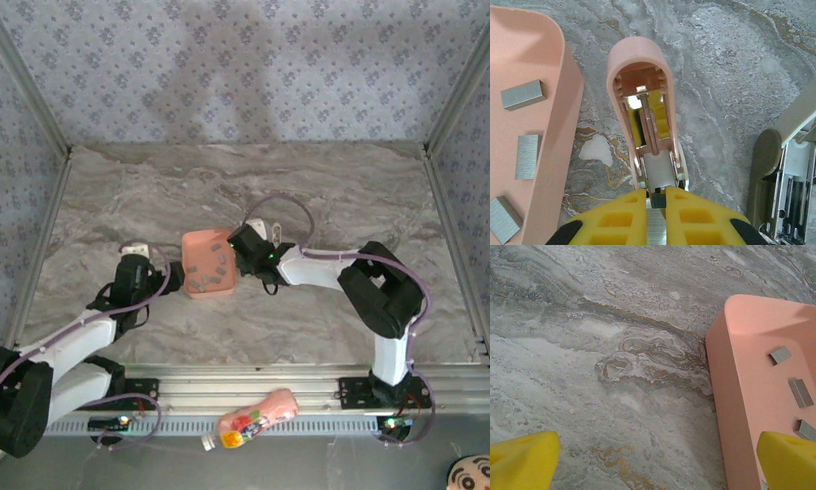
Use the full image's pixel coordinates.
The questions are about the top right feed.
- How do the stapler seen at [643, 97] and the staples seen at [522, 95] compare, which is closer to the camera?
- The stapler, it seems.
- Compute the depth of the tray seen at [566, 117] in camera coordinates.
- The tray seen at [566, 117] sits about 4.1 inches away.
